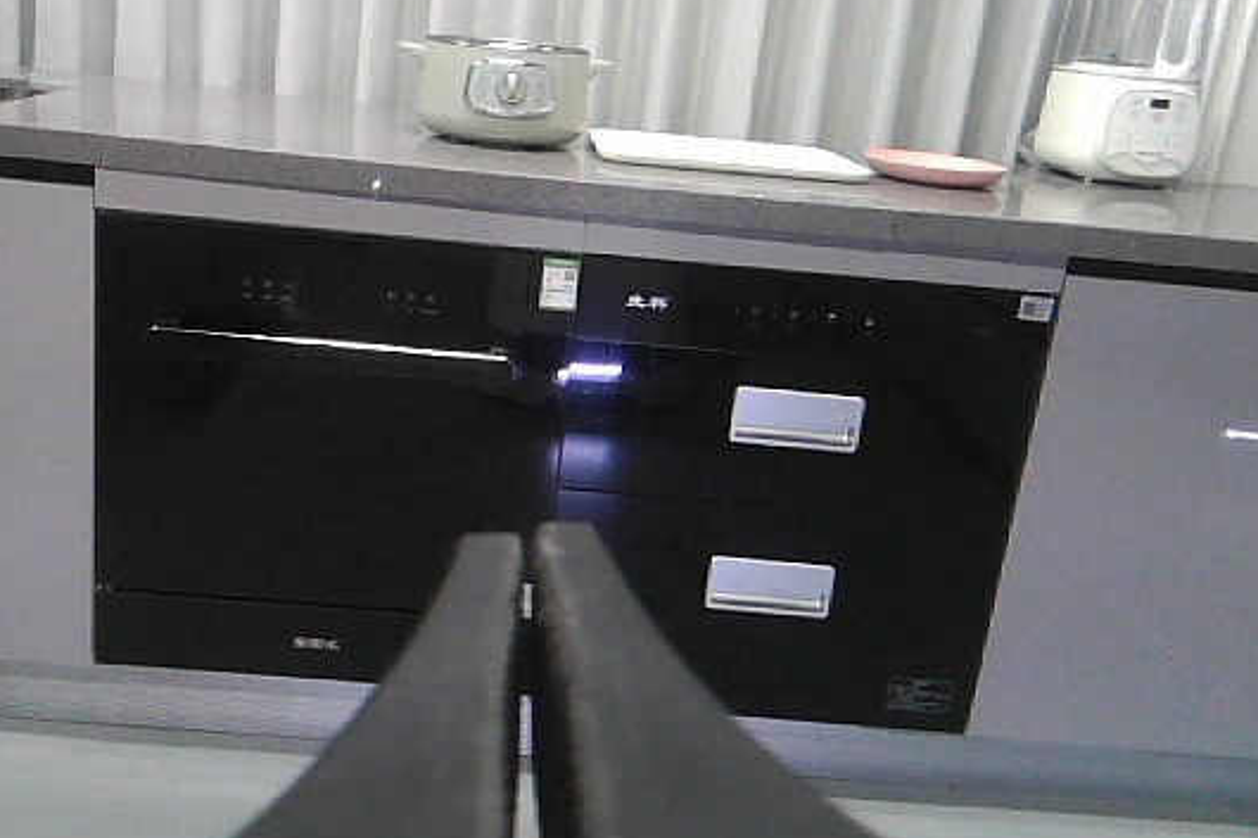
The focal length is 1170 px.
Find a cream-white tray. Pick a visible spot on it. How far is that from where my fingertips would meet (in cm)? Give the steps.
Where the fingertips would meet: at (522, 606), depth: about 12.0 cm
Cream-white tray: at (729, 153), depth: about 172.5 cm
Ahead = object depth - fingertip depth = 172.5 - 12.0 = 160.5 cm
Right of the fingertips: about 30.8 cm
Down from the fingertips: about -26.5 cm
Straight-line distance = sqrt(ahead^2 + right^2 + down^2) = sqrt(160.5^2 + 30.8^2 + (-26.5)^2) = 165.6 cm
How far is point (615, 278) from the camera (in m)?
1.45
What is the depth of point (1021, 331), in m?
1.47
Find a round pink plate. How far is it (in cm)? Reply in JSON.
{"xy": [938, 162], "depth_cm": 170.2}
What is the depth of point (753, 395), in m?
1.49
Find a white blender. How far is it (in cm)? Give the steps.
Position in the image: (1133, 62)
Opposite edges: (1054, 52), (1204, 74)
Apparent span = sqrt((1204 - 1054)^2 + (74 - 52)^2) = 152 px
Real span: about 23.1 cm
Distance from the camera = focal length * real span / apparent span = 1170 * 23.1 / 152 = 177.8 cm
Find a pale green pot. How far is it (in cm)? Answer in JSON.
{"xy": [504, 86], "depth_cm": 155.7}
